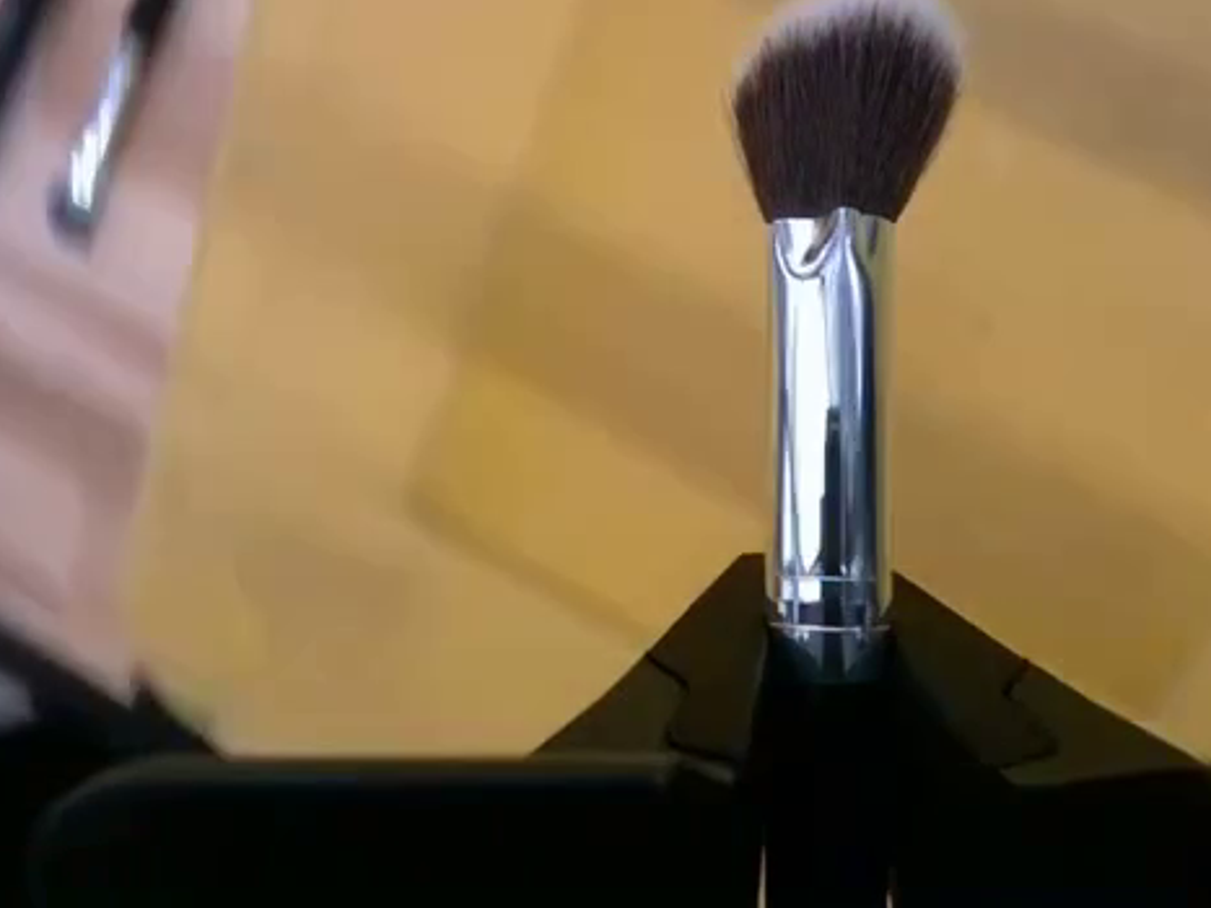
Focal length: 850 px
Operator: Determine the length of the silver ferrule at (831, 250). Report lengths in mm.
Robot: I'd say 45 mm.
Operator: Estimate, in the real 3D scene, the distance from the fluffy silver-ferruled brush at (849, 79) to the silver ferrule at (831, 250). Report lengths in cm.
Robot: Around 1.7 cm, point to point.
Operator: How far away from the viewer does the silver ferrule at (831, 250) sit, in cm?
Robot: It's roughly 8.2 cm from the lens.
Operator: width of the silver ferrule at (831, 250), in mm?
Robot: My estimate is 11 mm.
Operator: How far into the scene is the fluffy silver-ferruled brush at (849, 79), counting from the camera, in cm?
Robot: Close to 8.1 cm.
